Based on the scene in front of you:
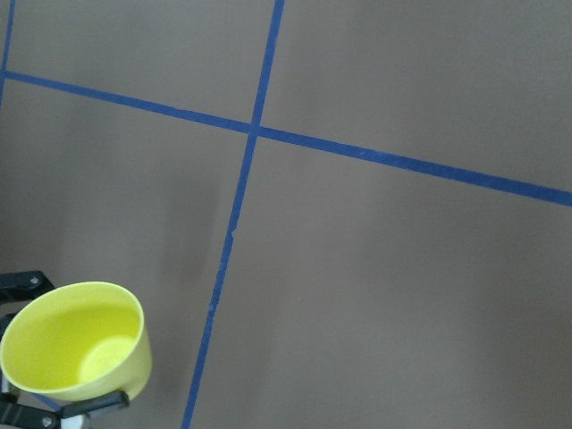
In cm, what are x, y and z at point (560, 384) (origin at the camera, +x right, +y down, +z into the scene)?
(20.1, 12.6, 30.0)

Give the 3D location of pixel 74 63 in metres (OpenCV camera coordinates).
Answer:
(-0.256, -0.182, 0.498)

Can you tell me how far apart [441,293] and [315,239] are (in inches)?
4.55

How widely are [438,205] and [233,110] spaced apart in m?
0.213

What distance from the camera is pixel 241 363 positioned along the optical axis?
0.410 m

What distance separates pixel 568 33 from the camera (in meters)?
0.292

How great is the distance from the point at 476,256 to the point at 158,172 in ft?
1.060

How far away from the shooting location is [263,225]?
0.397 metres

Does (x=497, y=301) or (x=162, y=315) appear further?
(x=162, y=315)

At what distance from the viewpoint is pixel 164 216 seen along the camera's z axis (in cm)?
44.6

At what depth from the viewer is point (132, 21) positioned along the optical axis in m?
0.459

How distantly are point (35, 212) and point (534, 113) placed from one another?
0.562 m

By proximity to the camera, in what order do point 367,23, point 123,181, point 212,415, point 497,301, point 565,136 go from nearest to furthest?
point 565,136 → point 497,301 → point 367,23 → point 212,415 → point 123,181

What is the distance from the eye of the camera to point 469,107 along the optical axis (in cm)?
32.0

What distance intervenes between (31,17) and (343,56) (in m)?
0.429

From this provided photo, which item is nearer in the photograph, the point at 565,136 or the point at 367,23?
the point at 565,136

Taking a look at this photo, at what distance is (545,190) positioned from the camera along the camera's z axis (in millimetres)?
301

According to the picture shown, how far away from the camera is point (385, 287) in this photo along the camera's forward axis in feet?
1.150

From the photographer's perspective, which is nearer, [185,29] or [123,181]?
[185,29]

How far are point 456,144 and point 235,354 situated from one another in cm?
28.3

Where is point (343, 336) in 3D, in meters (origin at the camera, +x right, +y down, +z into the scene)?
(0.051, 0.110, 0.366)

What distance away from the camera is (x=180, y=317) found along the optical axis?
440 mm

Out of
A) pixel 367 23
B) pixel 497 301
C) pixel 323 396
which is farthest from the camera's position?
pixel 323 396
